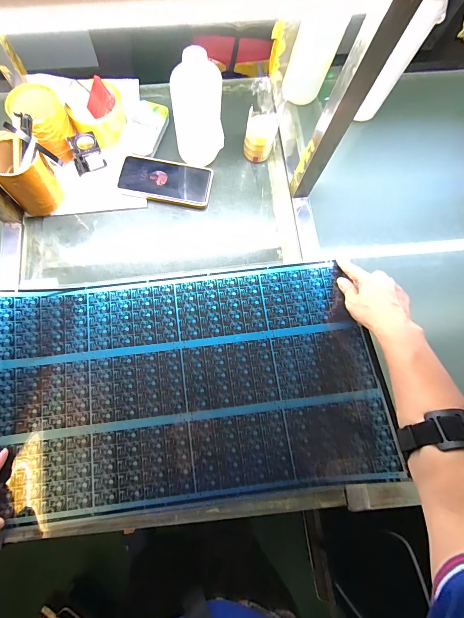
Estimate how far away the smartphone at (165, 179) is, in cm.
51.1
